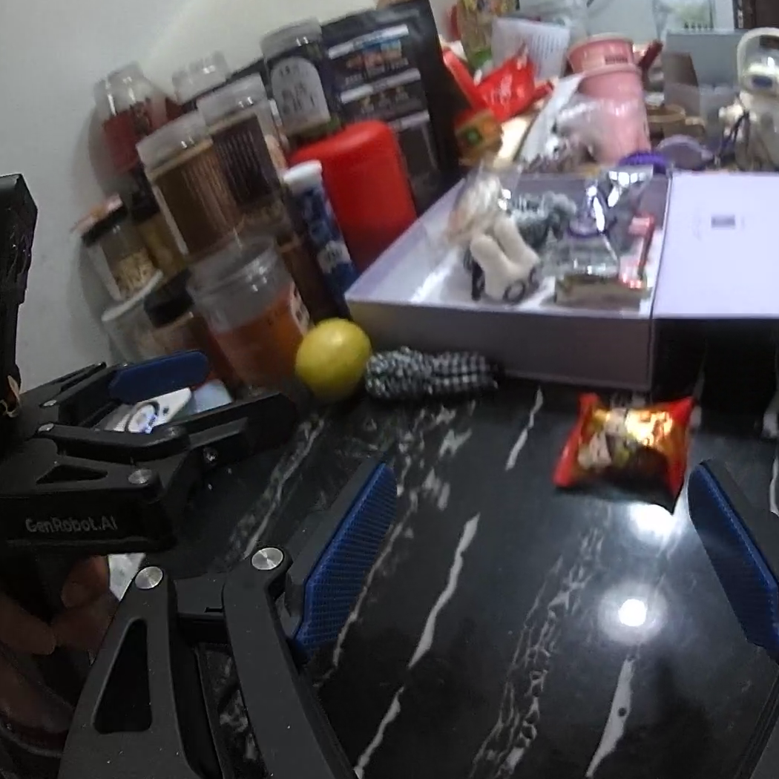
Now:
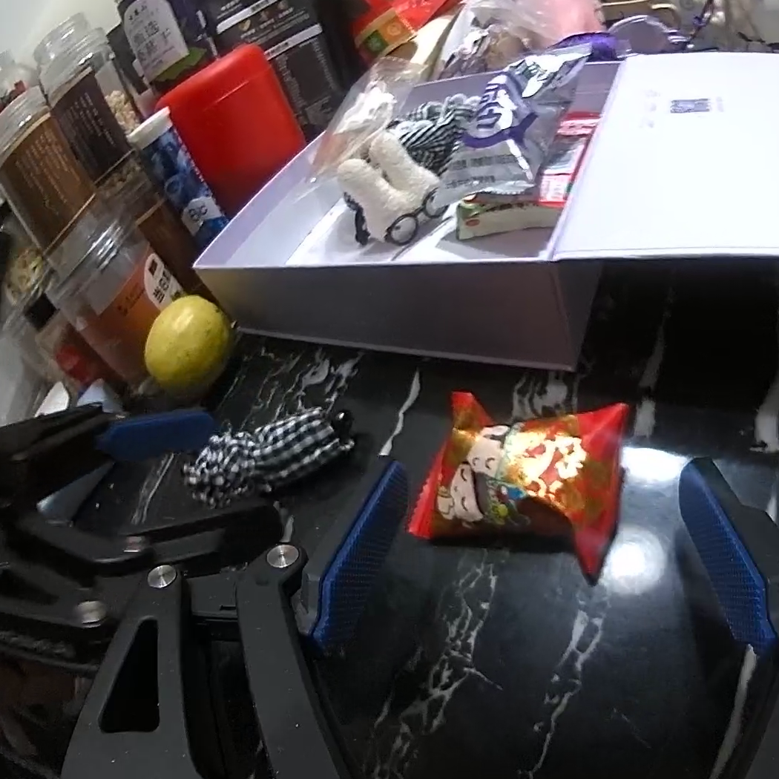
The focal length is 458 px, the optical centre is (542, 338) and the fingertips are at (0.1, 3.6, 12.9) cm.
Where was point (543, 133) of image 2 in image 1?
[620, 232]
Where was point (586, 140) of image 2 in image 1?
[646, 239]
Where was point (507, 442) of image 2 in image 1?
[627, 416]
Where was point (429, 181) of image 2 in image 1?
[534, 258]
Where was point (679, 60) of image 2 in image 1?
[713, 181]
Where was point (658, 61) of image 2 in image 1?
[697, 181]
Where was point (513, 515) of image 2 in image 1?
[631, 459]
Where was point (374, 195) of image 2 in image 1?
[497, 264]
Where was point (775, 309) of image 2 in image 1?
[773, 354]
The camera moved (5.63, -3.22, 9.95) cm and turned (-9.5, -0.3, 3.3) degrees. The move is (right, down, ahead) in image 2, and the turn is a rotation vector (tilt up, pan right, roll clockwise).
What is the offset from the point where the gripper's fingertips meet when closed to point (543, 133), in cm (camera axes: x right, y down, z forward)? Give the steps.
Match in image 1: (620, 232)
Lens distortion: small
With the camera's turn undone = (620, 232) rotated by (9.5, 0.3, -3.3) degrees = (618, 143)
Disparity in x = 618 - 543 = 75 px
Pixels from centre = 618 - 542 = 76 px
Depth = (focal length * move right - pixels from centre * move ahead) / disparity = (458 * 5.63 - 76 * 9.95) / 75 = (2578.54 - 756.2) / 75 = 1822.34 / 75 = 24.3 cm
Right of the camera ≈ 0.0 cm
Down from the camera ≈ -11.7 cm
Offset = (right, down, depth) - fingertips = (0.0, -11.7, 24.3) - (0.1, 3.6, 12.9) = (-0.1, -15.3, 11.4) cm
Between the fingers? no
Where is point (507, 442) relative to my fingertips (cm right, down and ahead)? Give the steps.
Match in image 1: (627, 416)
Lens distortion: small
With the camera's turn undone = (627, 416) rotated by (9.5, 0.3, -3.3) degrees = (630, 334)
Disparity in x = 630 - 507 = 123 px
Pixels from centre = 630 - 542 = 88 px
Depth = (focal length * move right - pixels from centre * move ahead) / disparity = (458 * 5.63 - 88 * 9.95) / 123 = (2578.54 - 875.6) / 123 = 1702.94 / 123 = 13.8 cm
Right of the camera = (x - centre x) * depth / focal length = (507 - 542) * 13.8 / 458 = -1.1 cm
Down from the camera = (y - centre y) * depth / focal length = (442 - 338) * 13.8 / 458 = 3.1 cm
Offset = (right, down, depth) - fingertips = (-1.1, 3.1, 13.8) - (0.1, 3.6, 12.9) = (-1.2, -0.5, 0.9) cm
Between the fingers? maybe
